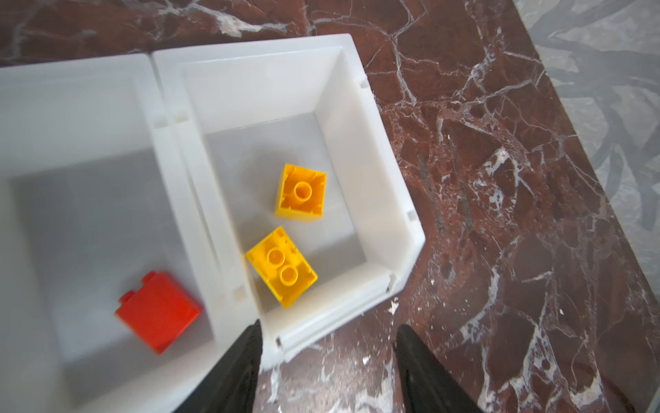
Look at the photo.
Question: In pixel coordinates, is x of the red lego seen at (159, 310) minus x of the yellow brick seen at (278, 261) positive or negative?
Answer: negative

Question: Suppose the red lego seen at (159, 310) was accidentally set down in the yellow brick seen at (278, 261)'s spot. To return it, should it go right or left in this view?
Answer: left

